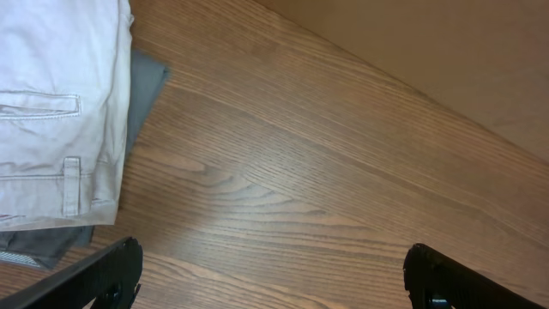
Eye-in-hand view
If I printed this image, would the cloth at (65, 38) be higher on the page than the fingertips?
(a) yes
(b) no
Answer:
a
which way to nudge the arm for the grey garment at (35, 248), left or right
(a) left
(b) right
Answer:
a
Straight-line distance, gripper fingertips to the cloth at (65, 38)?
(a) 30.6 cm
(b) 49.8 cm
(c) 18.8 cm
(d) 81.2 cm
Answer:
a
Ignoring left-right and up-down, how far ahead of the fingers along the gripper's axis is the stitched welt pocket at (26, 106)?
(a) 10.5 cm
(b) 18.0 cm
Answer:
b
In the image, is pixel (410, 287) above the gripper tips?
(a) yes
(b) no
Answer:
b
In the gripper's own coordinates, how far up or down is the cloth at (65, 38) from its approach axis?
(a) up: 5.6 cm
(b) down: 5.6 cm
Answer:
a
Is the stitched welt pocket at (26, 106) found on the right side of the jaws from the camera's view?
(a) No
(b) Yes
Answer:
a
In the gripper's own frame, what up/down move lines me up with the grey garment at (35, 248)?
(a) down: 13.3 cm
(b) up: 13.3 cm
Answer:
a
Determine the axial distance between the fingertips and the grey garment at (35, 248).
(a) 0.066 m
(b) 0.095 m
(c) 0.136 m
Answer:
c
